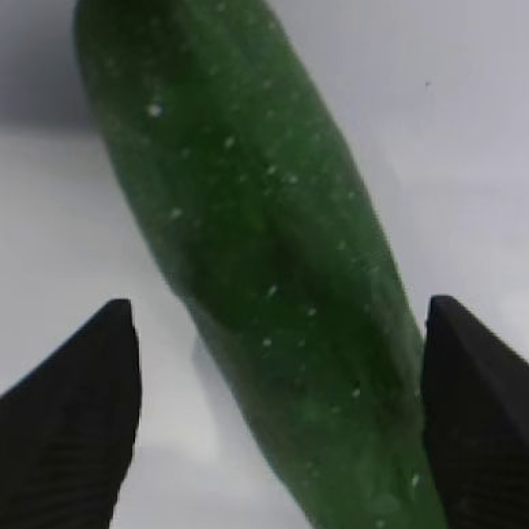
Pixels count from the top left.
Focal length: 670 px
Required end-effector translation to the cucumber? In the tool frame, the cucumber is offset from the fingertips by 0.5 cm left, 2.7 cm up and 0.3 cm forward.
